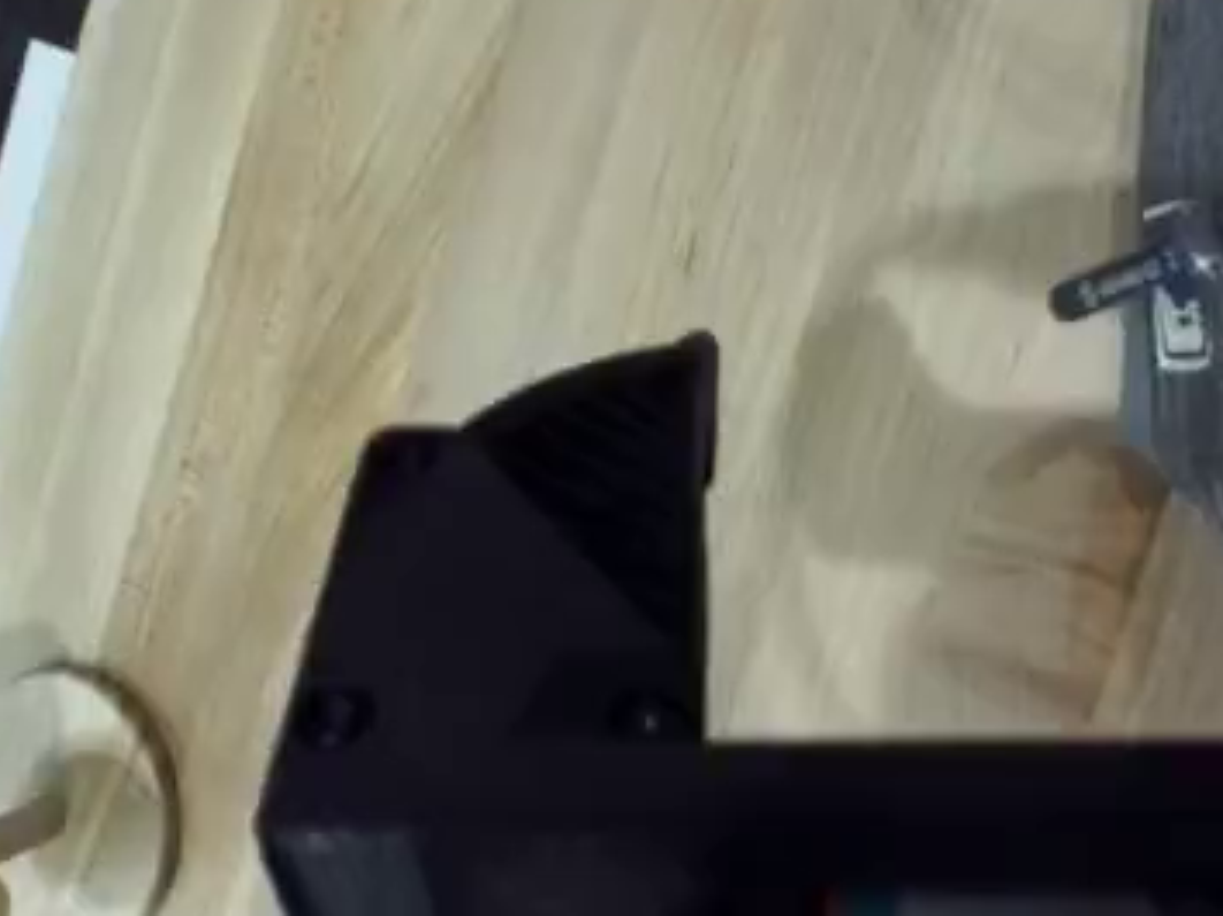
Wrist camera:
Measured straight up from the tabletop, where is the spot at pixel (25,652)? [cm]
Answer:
0.0
